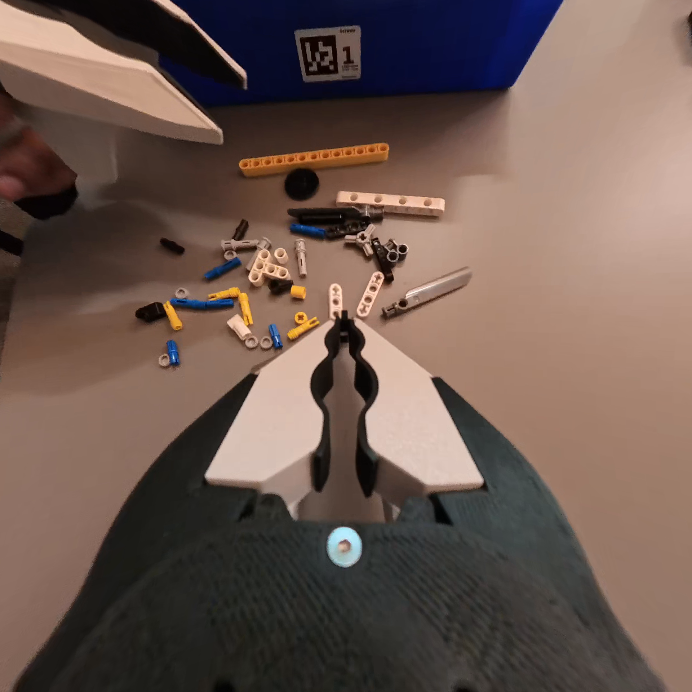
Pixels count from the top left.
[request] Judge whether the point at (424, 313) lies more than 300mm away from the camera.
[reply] No
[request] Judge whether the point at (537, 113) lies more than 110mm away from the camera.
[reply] Yes
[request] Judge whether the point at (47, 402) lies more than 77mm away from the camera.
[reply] Yes
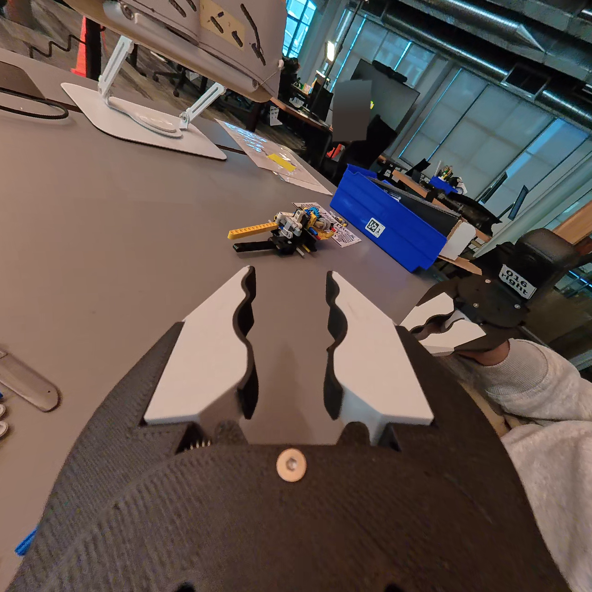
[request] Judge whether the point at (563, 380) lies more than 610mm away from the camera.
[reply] No
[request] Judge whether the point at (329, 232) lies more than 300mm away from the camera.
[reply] Yes
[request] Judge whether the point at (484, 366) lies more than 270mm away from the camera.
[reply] Yes
